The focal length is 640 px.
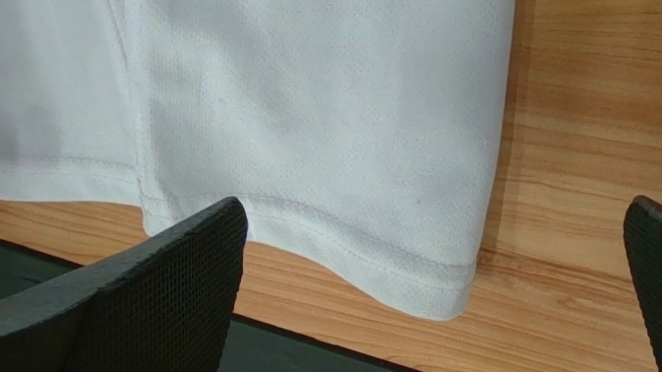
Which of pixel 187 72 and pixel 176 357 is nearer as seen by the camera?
pixel 176 357

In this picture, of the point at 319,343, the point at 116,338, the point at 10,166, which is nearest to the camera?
the point at 116,338

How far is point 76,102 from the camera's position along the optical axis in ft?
0.87

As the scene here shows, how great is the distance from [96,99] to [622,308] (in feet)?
0.67

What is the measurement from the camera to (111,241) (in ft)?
0.99

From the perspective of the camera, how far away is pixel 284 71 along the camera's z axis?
0.21 meters

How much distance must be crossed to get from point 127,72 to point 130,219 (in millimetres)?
72

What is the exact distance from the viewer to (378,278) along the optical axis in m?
0.23

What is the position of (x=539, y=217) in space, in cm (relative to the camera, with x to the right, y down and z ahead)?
(6.5, 1.0, 19.1)

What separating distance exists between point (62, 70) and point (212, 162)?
0.227 ft

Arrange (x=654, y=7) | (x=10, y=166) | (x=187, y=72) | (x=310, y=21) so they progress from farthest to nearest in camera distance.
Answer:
(x=10, y=166), (x=187, y=72), (x=310, y=21), (x=654, y=7)

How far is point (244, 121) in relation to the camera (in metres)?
0.23

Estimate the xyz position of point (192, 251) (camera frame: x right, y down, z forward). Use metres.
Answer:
(-0.025, 0.012, 0.127)

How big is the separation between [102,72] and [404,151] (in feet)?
0.40

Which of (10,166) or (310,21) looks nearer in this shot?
(310,21)

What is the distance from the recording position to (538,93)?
0.558ft

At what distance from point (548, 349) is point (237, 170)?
128mm

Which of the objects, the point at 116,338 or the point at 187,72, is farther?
the point at 187,72

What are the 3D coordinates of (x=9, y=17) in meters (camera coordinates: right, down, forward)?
(-0.119, -0.064, 0.257)

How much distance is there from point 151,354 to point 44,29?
18.0cm

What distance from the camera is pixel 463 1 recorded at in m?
0.17

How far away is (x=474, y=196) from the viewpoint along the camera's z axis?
198 millimetres

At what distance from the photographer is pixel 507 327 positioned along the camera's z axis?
22.0cm
